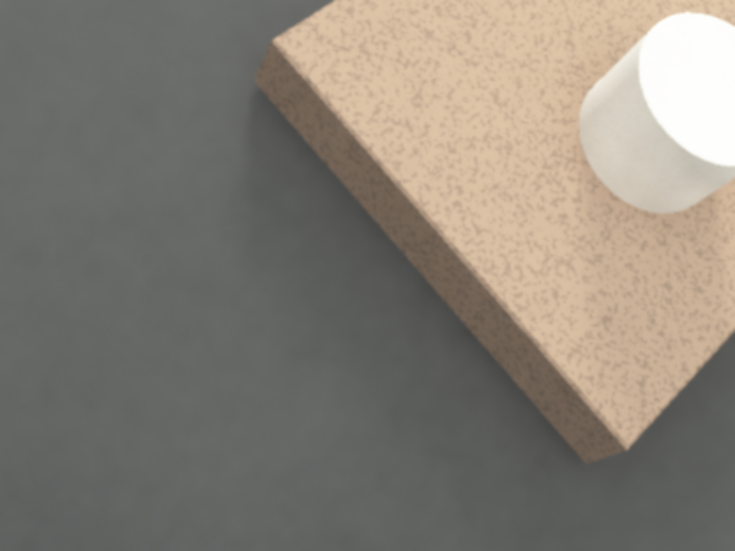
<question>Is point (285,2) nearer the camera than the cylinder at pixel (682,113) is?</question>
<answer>no</answer>
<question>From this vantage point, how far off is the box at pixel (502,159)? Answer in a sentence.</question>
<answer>The box at pixel (502,159) has a depth from the camera of 0.259 meters.</answer>
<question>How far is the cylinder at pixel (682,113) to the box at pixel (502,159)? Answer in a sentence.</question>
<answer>The Euclidean distance from the cylinder at pixel (682,113) to the box at pixel (502,159) measures 0.044 meters.</answer>
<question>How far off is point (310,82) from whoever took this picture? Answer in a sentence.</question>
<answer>In camera coordinates, point (310,82) has a depth of 0.250 meters.</answer>
